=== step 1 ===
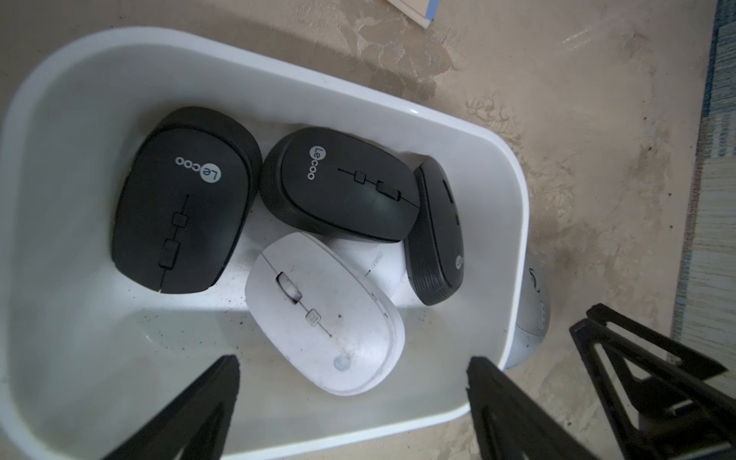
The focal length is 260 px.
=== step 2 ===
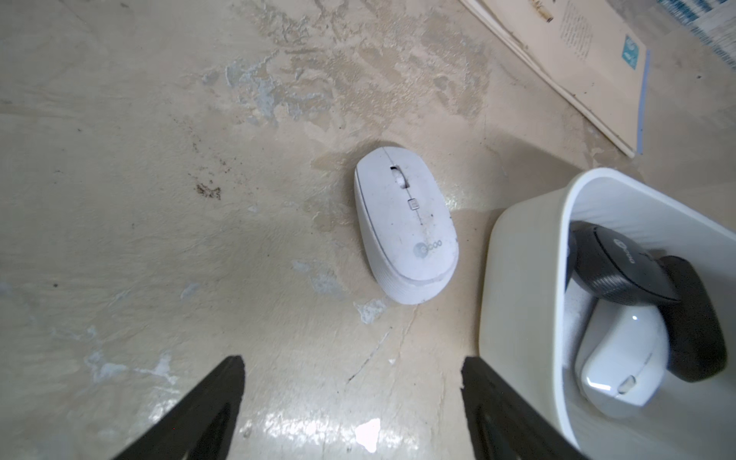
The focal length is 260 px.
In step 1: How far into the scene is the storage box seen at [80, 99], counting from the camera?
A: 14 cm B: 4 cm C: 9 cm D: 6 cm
C
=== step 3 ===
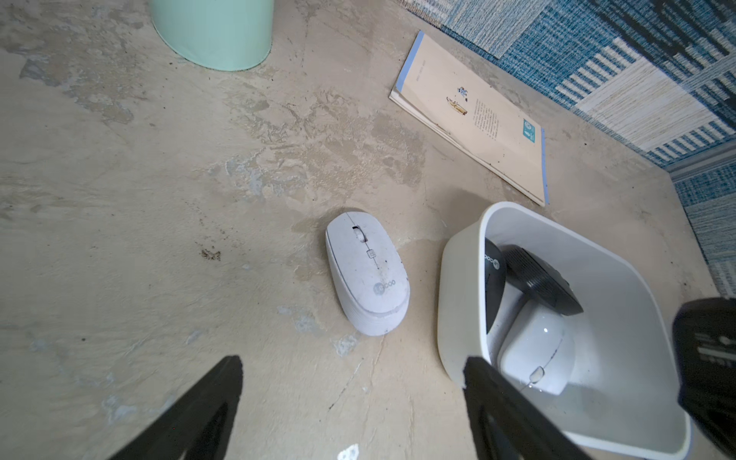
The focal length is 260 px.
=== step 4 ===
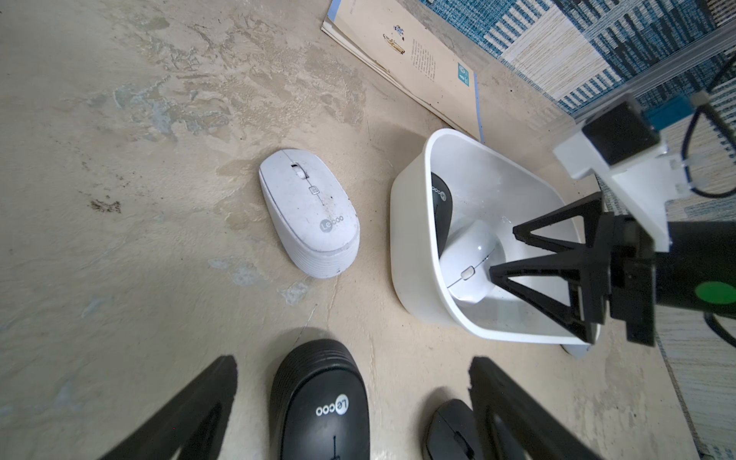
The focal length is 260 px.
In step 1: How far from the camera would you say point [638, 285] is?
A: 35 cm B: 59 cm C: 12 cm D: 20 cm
A
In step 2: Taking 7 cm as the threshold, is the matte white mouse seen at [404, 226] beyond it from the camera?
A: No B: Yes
B
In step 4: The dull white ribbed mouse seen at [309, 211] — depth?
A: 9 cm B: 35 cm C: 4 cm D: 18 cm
D
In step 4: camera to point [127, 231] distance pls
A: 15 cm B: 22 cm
A
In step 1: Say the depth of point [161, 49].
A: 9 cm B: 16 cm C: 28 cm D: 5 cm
A
